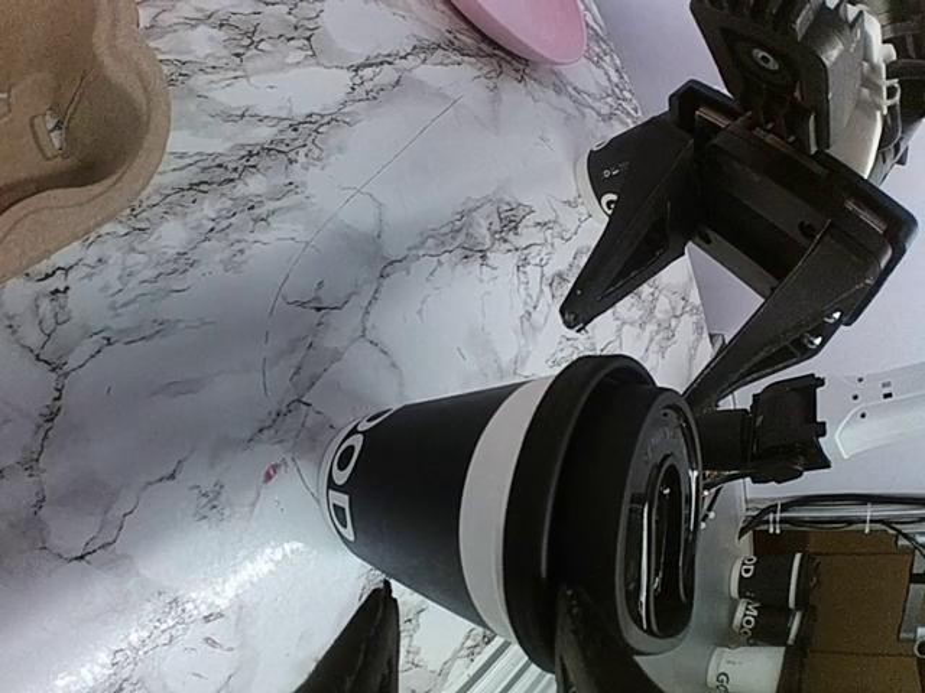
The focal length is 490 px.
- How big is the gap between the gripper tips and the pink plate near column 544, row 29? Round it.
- About 42cm.
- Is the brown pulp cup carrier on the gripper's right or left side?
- Left.
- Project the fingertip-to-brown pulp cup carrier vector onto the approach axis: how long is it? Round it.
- About 7cm.
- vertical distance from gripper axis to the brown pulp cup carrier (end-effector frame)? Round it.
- Up 12cm.
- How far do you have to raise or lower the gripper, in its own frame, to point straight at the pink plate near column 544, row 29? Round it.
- Up 19cm.
